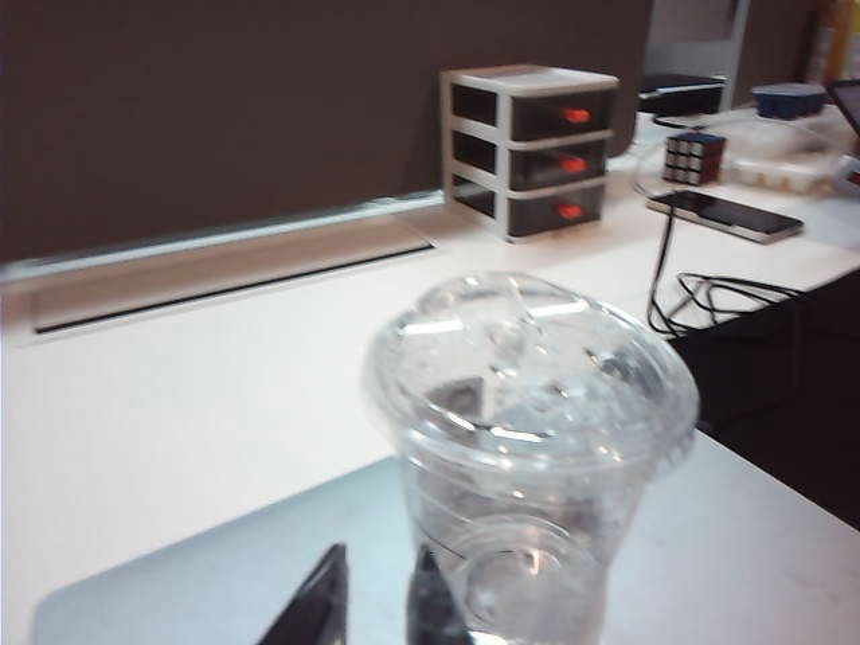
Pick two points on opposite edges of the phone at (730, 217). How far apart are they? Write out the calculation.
Physical size: about 16.1 cm
Edge pixels: (656, 197), (791, 234)
Size in the image = sqrt((791 - 656)^2 + (234 - 197)^2) = 140 px
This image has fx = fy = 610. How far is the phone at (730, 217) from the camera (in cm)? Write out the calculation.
Distance from the camera = focal length * physical size / size in the image = 610 * 16.1 / 140 = 70.2 cm
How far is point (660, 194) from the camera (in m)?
0.81
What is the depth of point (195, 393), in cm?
41.6
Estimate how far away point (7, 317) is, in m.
0.52
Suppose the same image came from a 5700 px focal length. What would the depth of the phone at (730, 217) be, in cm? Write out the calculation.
Distance from the camera = focal length * physical size / size in the image = 5700 * 16.1 / 140 = 655.5 cm
